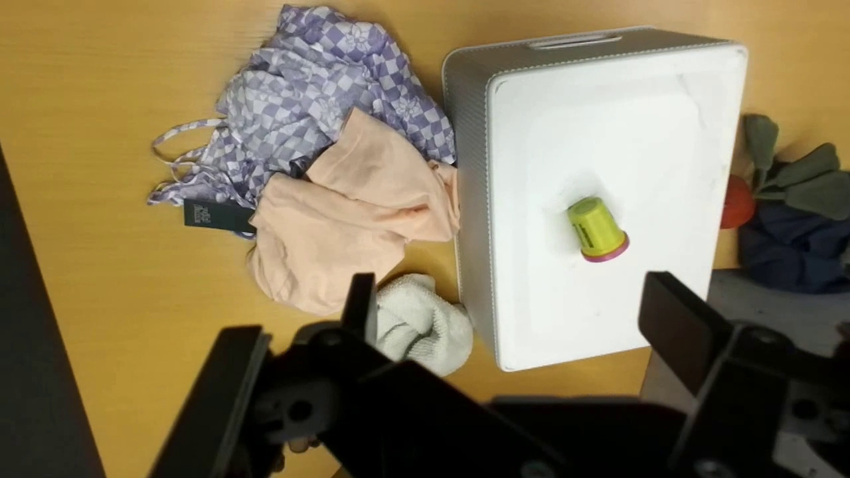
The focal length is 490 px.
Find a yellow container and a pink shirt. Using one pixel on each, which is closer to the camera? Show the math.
Yellow container: pixel (597, 229), depth ≈ 48.5 cm
Pink shirt: pixel (346, 220), depth ≈ 55.4 cm
Comparison: 48.5 < 55.4
Closer: yellow container
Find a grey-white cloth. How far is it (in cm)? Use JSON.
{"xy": [425, 326], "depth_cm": 68.0}
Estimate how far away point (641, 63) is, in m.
0.461
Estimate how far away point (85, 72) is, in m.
0.532
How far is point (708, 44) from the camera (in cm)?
47.4
